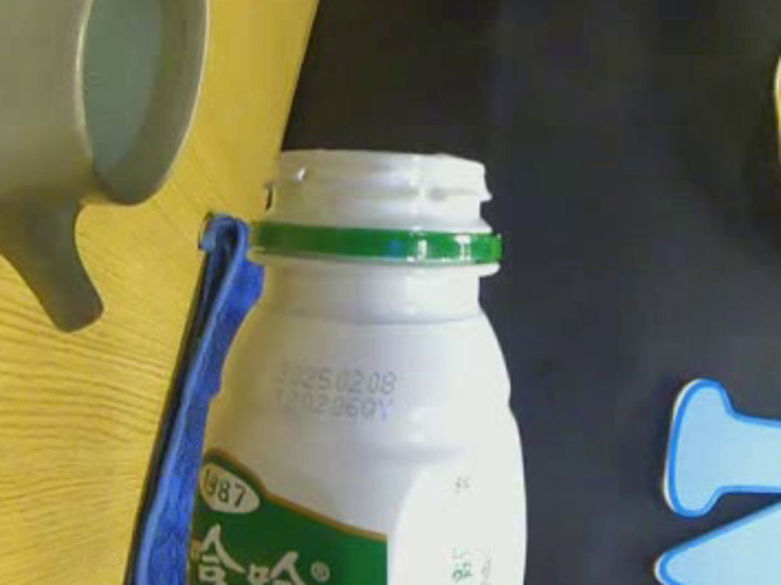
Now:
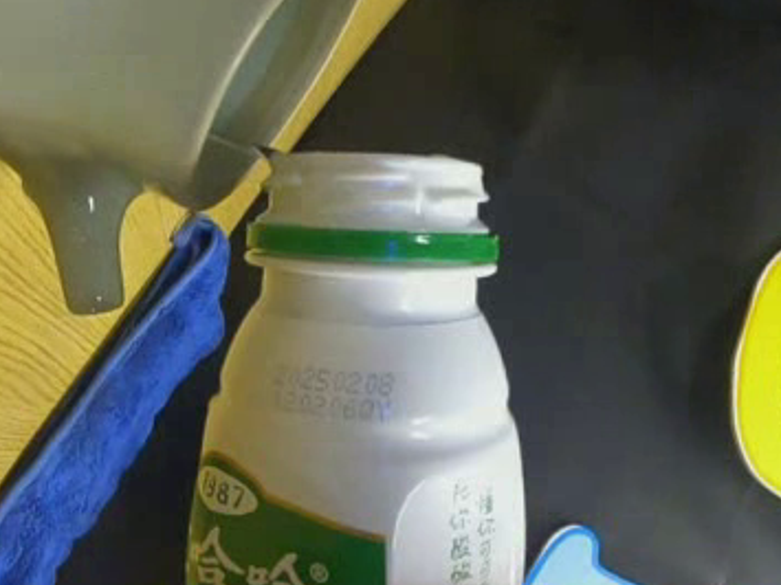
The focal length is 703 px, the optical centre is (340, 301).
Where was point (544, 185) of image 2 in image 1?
[532, 65]
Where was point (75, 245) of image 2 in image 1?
[43, 275]
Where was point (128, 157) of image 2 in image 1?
[50, 189]
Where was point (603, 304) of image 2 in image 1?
[640, 160]
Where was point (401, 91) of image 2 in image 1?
[365, 25]
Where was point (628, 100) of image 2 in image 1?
out of view
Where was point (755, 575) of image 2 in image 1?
out of view
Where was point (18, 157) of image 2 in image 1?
out of view
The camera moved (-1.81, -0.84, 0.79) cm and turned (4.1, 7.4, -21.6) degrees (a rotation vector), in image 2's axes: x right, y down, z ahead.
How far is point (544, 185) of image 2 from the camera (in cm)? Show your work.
Same point in image 1: (532, 65)
Lens distortion: too large to triangulate
Depth by eye ≈ 57.6 cm
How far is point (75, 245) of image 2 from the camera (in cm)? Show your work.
Same point in image 1: (43, 275)
Lens distortion: too large to triangulate
Depth by eye ≈ 8.9 cm
